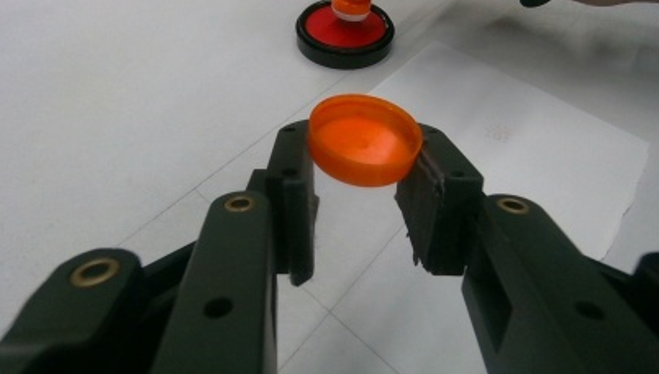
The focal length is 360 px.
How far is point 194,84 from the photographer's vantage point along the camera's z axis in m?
0.227

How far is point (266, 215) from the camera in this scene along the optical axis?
75 millimetres

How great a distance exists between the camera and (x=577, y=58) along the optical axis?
256 millimetres

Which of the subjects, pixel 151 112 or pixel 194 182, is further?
pixel 151 112

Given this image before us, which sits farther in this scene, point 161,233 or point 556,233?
point 161,233

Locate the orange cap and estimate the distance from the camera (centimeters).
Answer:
(364,138), 10.6 centimeters

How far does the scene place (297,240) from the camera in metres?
0.086

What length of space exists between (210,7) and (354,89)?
0.144 metres

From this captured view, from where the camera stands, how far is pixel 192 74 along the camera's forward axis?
0.233 meters

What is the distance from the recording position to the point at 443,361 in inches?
5.50

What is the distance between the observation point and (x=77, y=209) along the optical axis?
173mm

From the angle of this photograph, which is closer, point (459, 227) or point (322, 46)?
point (459, 227)

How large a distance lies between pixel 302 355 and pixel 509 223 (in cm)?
10.1

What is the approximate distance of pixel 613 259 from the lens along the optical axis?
0.166 meters

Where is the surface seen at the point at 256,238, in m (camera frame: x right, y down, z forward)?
(-0.014, 0.010, 0.068)

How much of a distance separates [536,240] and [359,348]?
9.6cm

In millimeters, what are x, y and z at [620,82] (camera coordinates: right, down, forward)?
(201, -72, 242)

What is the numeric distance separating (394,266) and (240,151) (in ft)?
0.337
